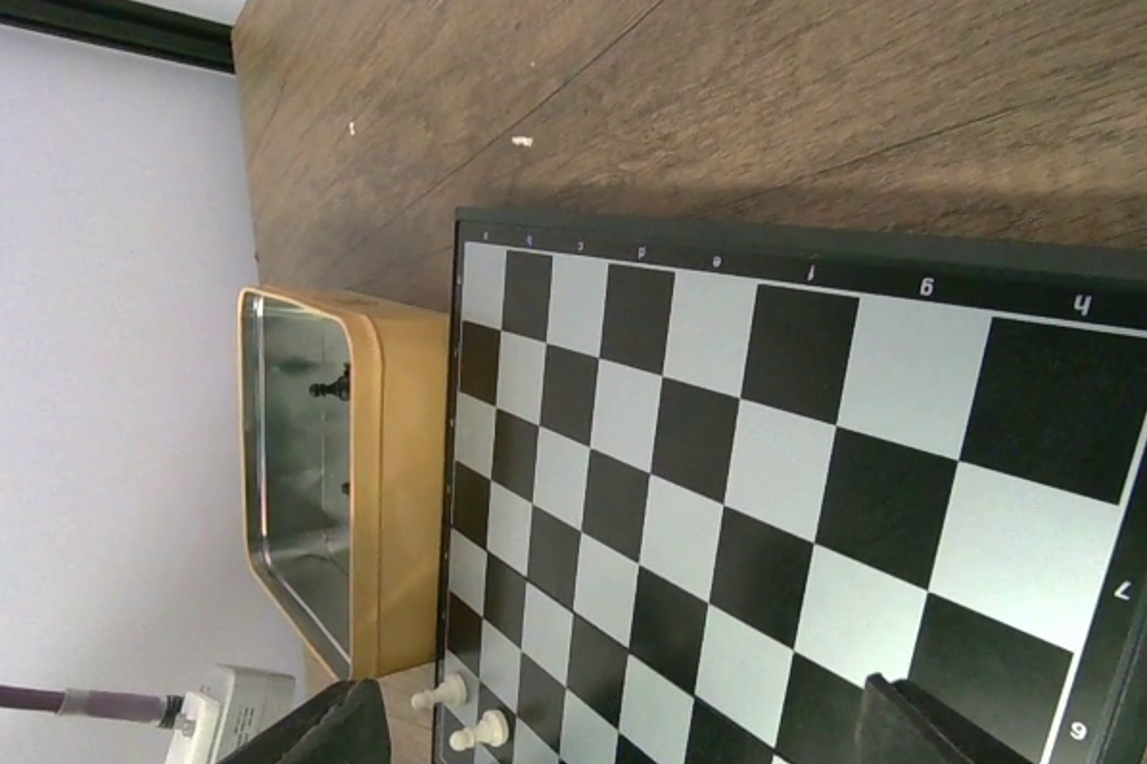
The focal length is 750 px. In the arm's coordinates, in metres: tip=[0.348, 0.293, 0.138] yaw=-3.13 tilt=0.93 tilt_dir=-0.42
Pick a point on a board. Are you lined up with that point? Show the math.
Board: at (770, 465)
Where the gripper would land if lowered vertically: (998, 586)
Gap right in the image ~ -0.061 m
Gap up in the image ~ 0.022 m
Image right, in the arm's axes = (cos(yaw), sin(yaw)) = (cos(-3.13), sin(-3.13)) = (-1.000, -0.012)
Image up, in the arm's axes = (-sin(yaw), cos(yaw)) = (0.012, -1.000)
Move = gap right * image right + gap up * image up = -0.061 * (-1.000, -0.012) + 0.022 * (0.012, -1.000) = (0.061, -0.021) m
New position = tip + move = (0.348, 0.293) + (0.061, -0.021) = (0.409, 0.272) m
Distance to move = sqrt(0.061**2 + (-0.021)**2) = 0.065 m
Lined up (within 0.02 m)? 0.065 >= 0.02, so no
